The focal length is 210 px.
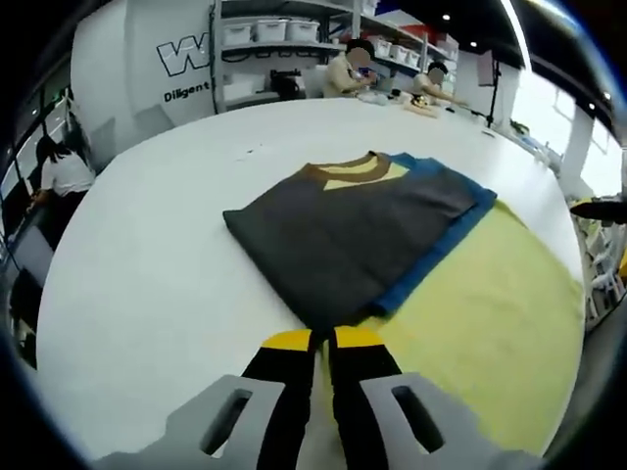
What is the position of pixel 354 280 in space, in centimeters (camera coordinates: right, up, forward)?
(2.5, -3.2, 14.3)

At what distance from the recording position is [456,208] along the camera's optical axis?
0.21 metres

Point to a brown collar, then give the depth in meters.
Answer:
[364, 175], 0.256 meters

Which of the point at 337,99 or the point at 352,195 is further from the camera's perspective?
the point at 337,99

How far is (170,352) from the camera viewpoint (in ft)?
0.33

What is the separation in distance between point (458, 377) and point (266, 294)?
0.15 metres

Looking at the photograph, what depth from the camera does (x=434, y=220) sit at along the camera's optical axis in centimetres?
19.2

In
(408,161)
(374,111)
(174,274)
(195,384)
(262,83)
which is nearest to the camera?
(195,384)

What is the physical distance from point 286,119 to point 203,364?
0.57 m

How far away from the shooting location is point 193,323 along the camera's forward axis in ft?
0.39

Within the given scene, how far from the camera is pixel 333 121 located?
489mm

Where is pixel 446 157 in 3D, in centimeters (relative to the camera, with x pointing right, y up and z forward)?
(27.3, 16.6, 36.0)

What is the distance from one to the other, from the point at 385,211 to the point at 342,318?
0.12m

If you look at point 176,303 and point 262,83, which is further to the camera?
point 262,83

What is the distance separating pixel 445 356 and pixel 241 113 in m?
0.86

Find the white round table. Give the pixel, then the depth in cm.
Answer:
[147,264], 15.2 cm

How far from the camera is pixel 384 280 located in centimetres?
14.3

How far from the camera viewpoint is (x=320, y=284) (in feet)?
0.46

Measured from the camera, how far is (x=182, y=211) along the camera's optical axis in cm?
21.1
